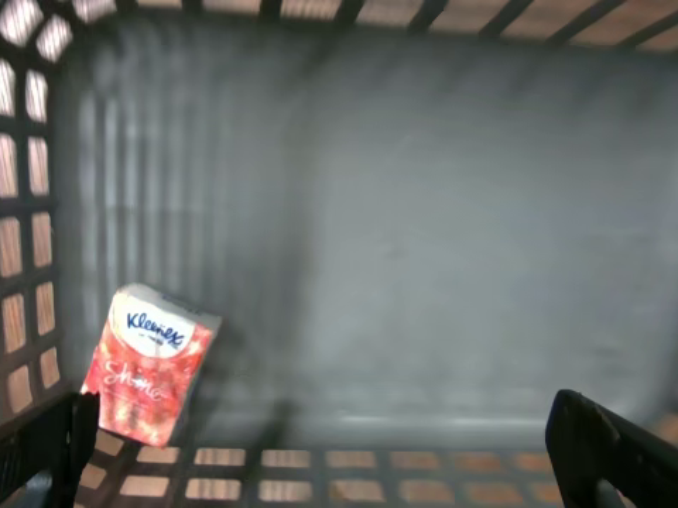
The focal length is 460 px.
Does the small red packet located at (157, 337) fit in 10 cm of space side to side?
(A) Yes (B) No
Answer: A
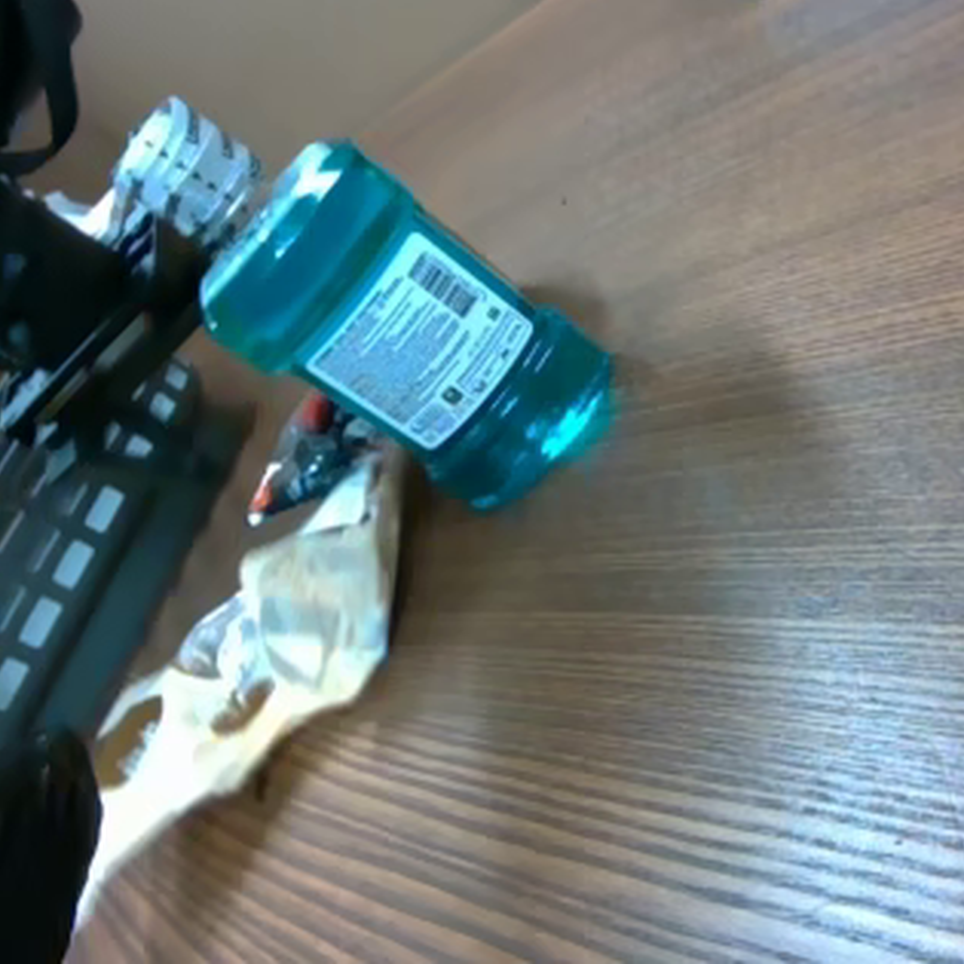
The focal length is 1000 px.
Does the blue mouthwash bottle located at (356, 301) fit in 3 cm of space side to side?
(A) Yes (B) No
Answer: B
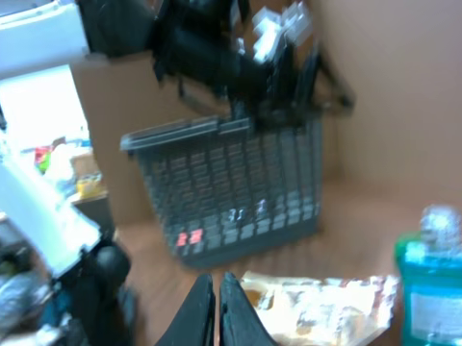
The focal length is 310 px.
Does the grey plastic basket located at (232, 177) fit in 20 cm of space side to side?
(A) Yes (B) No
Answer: B
